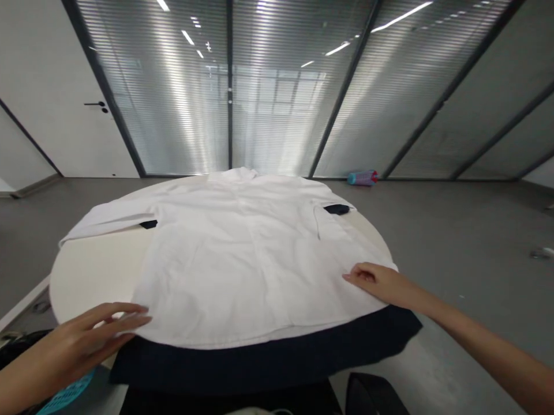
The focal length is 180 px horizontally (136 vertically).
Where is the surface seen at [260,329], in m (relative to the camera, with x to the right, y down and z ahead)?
(-0.026, 0.236, 0.265)

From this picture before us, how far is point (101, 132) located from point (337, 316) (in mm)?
2570

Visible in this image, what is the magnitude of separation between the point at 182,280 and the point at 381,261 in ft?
1.369

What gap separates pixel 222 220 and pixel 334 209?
0.352m

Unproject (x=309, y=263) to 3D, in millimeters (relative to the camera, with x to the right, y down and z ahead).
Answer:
(63, 150, 386)

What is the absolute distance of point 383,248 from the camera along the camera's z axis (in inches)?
19.45

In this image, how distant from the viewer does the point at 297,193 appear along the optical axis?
640 millimetres

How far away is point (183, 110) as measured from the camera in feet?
9.672

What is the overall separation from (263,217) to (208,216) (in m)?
0.148

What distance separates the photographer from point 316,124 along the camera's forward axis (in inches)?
84.22

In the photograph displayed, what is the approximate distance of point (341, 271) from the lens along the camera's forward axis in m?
0.383

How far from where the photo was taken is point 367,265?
1.231ft

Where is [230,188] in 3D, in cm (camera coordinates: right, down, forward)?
(-16.2, -8.7, 60.8)

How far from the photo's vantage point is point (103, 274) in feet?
0.985

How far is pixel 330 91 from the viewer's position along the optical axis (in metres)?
1.902

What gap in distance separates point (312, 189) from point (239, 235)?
14.83 inches

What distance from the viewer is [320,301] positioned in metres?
0.314
